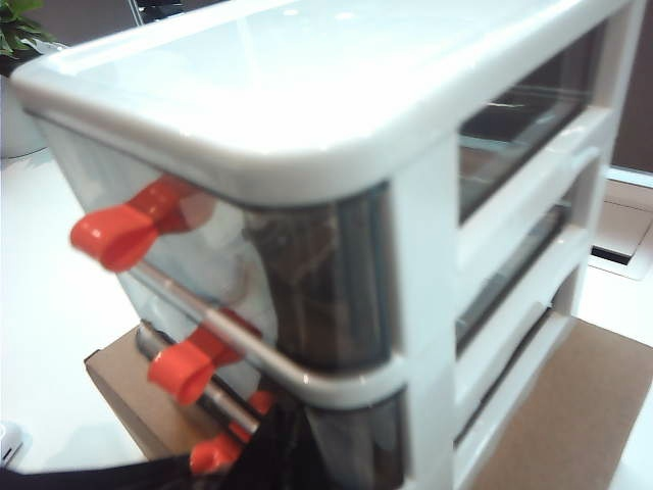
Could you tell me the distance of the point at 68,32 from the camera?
1054 millimetres

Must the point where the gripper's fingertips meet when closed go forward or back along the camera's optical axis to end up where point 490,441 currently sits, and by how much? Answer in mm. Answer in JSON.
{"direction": "forward", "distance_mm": 78}

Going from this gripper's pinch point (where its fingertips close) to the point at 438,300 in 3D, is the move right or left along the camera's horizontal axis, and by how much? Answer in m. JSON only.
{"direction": "right", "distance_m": 0.030}

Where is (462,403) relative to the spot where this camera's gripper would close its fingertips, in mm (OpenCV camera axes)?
(44, 7, 31)

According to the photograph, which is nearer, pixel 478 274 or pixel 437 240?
pixel 437 240

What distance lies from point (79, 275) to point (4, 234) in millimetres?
183

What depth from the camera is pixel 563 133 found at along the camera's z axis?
14.5 cm

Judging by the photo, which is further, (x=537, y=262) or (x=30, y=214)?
(x=30, y=214)

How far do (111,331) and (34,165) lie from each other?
0.511 m

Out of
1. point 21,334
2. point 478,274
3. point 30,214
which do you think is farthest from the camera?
point 30,214

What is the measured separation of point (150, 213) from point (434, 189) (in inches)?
2.13

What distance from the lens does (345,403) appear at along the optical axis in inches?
3.57

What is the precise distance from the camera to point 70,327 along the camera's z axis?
42.1cm

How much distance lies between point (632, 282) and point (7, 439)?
0.476 metres

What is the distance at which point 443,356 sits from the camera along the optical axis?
105mm

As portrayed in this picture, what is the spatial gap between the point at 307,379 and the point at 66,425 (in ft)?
1.051

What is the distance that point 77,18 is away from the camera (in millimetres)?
1058

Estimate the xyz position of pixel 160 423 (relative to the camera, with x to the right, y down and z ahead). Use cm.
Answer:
(-7.9, 8.3, 21.5)

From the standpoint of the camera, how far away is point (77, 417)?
33.7 cm

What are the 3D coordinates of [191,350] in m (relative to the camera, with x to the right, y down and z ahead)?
(-0.032, 0.025, 0.107)

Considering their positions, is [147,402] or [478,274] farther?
[147,402]

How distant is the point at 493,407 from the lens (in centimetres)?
18.0

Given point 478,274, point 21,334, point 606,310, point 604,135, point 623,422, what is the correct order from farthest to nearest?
point 21,334 → point 606,310 → point 623,422 → point 604,135 → point 478,274

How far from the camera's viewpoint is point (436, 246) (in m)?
0.085

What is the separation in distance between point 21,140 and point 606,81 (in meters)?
0.927

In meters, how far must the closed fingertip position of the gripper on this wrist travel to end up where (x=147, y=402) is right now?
0.159

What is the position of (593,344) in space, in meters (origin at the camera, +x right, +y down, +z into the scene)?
(0.121, 0.047, 0.217)
